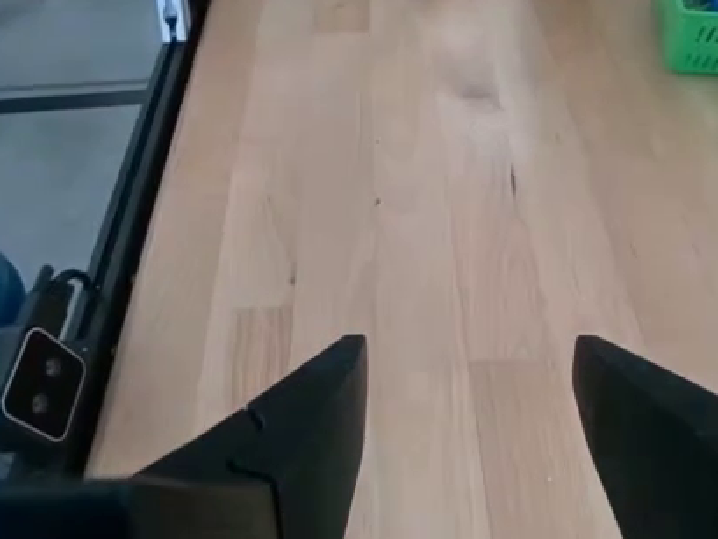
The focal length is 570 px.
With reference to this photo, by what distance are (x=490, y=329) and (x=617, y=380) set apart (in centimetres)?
22.3

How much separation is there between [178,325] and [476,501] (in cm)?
18.6

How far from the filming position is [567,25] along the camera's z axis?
0.449 meters

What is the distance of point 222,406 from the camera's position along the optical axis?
0.299 metres

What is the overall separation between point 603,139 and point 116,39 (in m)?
2.013

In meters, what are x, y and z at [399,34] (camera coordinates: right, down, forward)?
(0.034, -0.193, 0.464)

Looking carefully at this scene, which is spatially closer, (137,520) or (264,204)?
(137,520)

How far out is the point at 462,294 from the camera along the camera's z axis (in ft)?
1.043

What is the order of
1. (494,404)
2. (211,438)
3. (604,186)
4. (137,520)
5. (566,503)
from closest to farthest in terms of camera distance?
1. (137,520)
2. (211,438)
3. (566,503)
4. (494,404)
5. (604,186)

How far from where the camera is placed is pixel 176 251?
0.361 meters

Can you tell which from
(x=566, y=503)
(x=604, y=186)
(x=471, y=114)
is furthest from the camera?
(x=471, y=114)

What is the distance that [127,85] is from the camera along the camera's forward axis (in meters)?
1.856

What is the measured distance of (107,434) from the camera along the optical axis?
0.300 metres

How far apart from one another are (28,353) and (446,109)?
293 millimetres

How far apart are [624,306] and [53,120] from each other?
1.874m

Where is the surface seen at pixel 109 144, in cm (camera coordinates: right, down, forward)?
(-69.8, -35.4, 169.6)

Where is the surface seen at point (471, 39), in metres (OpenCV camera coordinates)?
(0.091, -0.186, 0.451)

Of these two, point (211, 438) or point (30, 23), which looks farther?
point (30, 23)

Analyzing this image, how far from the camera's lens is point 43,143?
1.735 metres

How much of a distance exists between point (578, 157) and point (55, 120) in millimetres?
1796

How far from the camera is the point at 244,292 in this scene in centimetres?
33.7

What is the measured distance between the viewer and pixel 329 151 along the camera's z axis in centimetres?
39.5

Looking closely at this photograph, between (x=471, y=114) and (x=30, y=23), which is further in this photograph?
(x=30, y=23)
